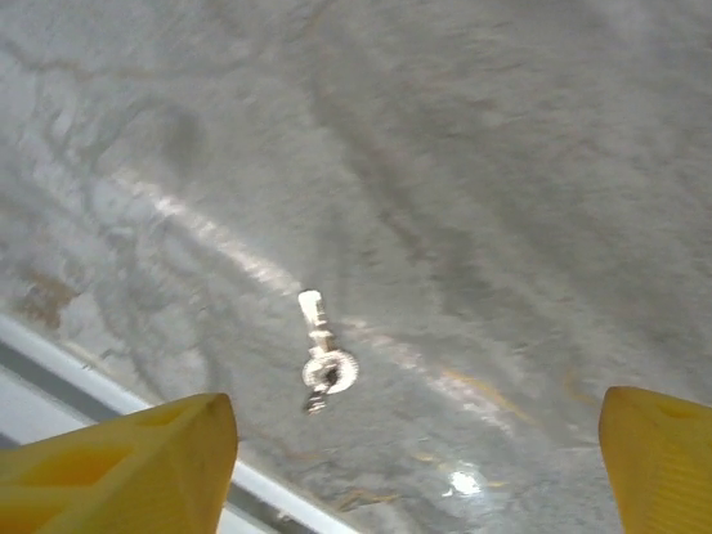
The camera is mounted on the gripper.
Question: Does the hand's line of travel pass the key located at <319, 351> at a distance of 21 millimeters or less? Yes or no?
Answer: no

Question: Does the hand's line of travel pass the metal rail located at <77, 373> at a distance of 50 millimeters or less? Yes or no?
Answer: no

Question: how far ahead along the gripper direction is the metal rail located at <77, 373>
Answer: Along where the gripper points, the separation between its tips and the metal rail located at <77, 373> is 6.1 centimeters.

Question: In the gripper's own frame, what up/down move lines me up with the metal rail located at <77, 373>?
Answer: The up/down offset of the metal rail located at <77, 373> from the tool axis, in the gripper's frame, is 4.4 centimeters down.

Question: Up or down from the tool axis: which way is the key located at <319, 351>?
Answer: For pointing at the key located at <319, 351>, the required vertical shift in the gripper's frame is down.

